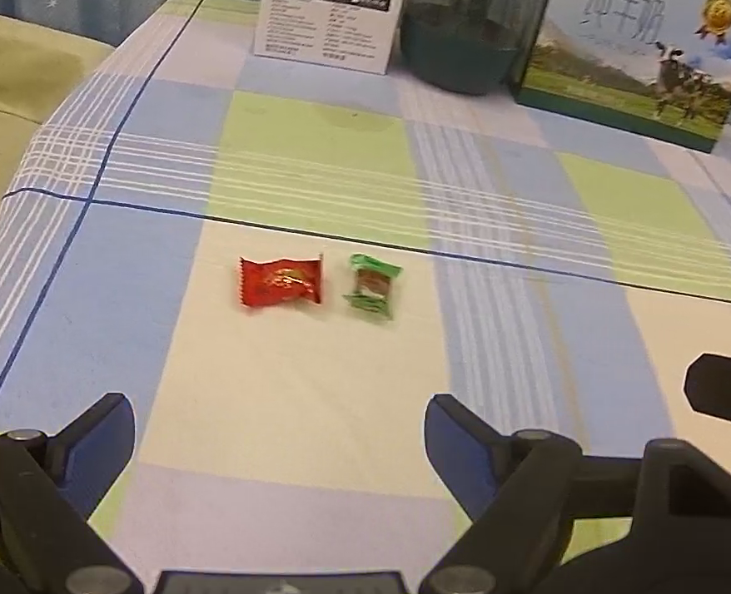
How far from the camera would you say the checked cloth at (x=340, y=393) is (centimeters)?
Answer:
31.3 cm
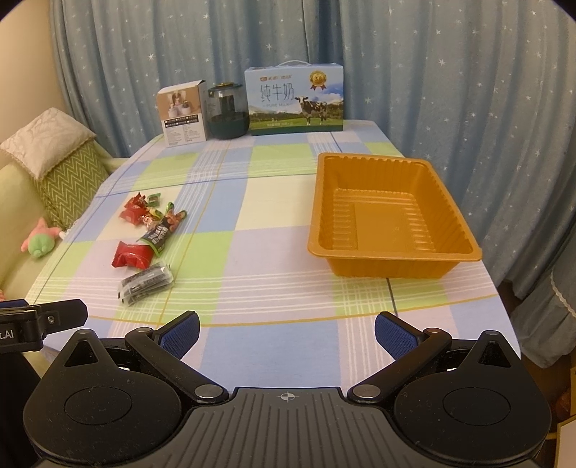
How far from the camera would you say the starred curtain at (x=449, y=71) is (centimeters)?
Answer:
64.4 cm
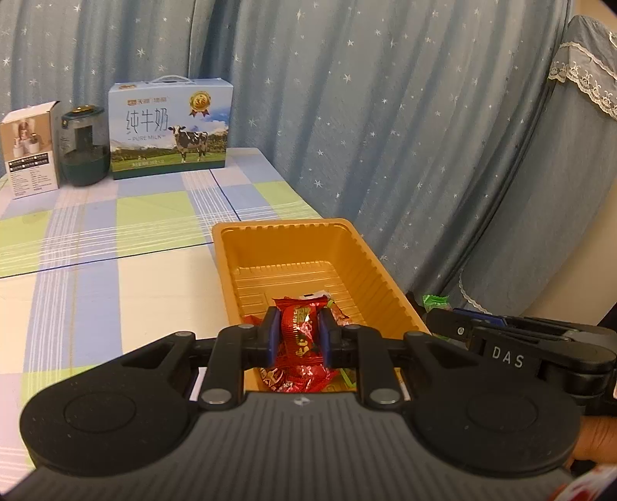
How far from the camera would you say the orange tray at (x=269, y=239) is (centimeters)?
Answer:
42.0 cm
